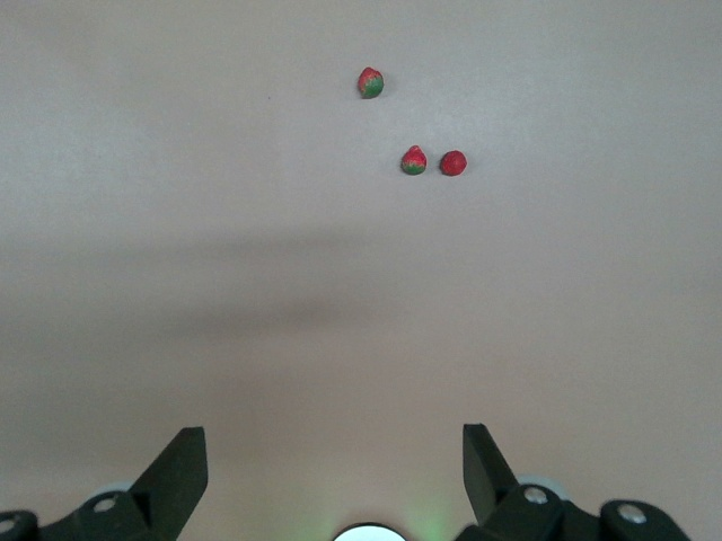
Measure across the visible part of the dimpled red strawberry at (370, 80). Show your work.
True span ≈ 3.5 cm
Edges: (370, 68), (370, 97)
Apparent span = 97 − 68 = 29 px
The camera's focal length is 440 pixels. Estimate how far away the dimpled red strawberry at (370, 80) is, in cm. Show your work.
Depth = focal length × true span / apparent span = 440 × 3.5 / 29 = 53.1 cm
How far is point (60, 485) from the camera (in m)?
0.714
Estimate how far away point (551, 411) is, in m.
0.668
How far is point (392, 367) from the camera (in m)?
0.659
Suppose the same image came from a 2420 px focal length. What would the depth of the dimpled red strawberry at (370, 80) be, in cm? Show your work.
Depth = focal length × true span / apparent span = 2420 × 3.5 / 29 = 292.1 cm
